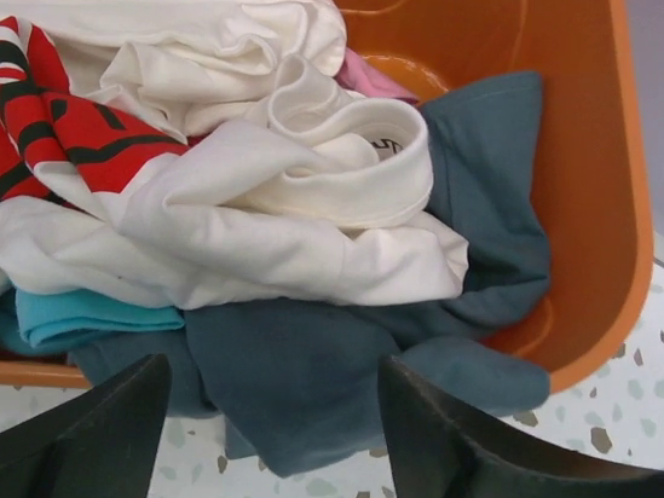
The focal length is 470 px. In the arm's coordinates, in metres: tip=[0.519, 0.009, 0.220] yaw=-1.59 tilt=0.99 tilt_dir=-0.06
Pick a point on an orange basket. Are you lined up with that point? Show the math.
Orange basket: at (593, 175)
Going straight down, the gripper lands at: (270, 365)
Gap right in the image ≈ 0.154 m
Gap up in the image ≈ 0.089 m
Image right, in the arm's axes = (cos(yaw), sin(yaw)) = (cos(-1.59), sin(-1.59)) = (-0.019, -1.000)
Image up, in the arm's axes = (-sin(yaw), cos(yaw)) = (1.000, -0.019)
Move = gap right · image right + gap up · image up = 0.154 · (-0.019, -1.000) + 0.089 · (1.000, -0.019) = (0.086, -0.156) m
Goal = tip + move = (0.519, 0.009) + (0.086, -0.156) = (0.605, -0.147) m
Distance to move = √(0.086² + (-0.156)²) = 0.178 m
Lined up (within 0.02 m)? 0.178 ≥ 0.02, so no
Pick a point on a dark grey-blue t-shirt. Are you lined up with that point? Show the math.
Dark grey-blue t-shirt: at (484, 236)
Going straight down, the gripper lands at: (270, 365)
Gap right in the image ≈ 0.120 m
Gap up in the image ≈ 0.070 m
Image right, in the arm's axes = (cos(yaw), sin(yaw)) = (cos(-1.59), sin(-1.59)) = (-0.019, -1.000)
Image up, in the arm's axes = (-sin(yaw), cos(yaw)) = (1.000, -0.019)
Move = gap right · image right + gap up · image up = 0.120 · (-0.019, -1.000) + 0.070 · (1.000, -0.019) = (0.068, -0.121) m
Goal = tip + move = (0.519, 0.009) + (0.068, -0.121) = (0.587, -0.112) m
Distance to move = √(0.068² + (-0.121)²) = 0.139 m
Lined up (within 0.02 m)? 0.139 ≥ 0.02, so no
